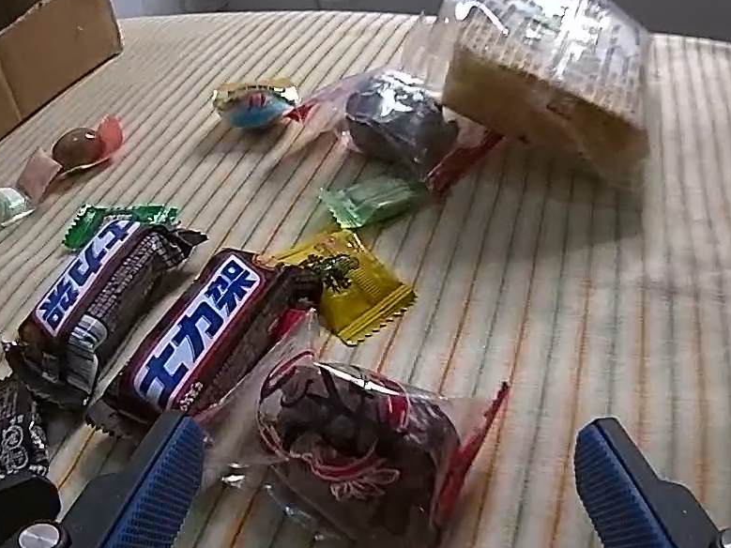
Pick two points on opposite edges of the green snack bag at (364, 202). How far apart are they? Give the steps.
Real size ≈ 3.8 cm
Opposite edges: (329, 210), (427, 190)
Size in the image = sqrt((427 - 329)^2 + (210 - 190)^2) = 100 px
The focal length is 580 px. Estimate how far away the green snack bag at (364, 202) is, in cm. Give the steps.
Distance from the camera = focal length * real size / size in the image = 580 * 3.8 / 100 = 22.0 cm
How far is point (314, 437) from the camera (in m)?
0.12
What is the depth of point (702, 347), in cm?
15.6
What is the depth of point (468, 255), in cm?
19.6
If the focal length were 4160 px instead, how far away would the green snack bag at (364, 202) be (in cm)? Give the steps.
Distance from the camera = focal length * real size / size in the image = 4160 * 3.8 / 100 = 158.1 cm
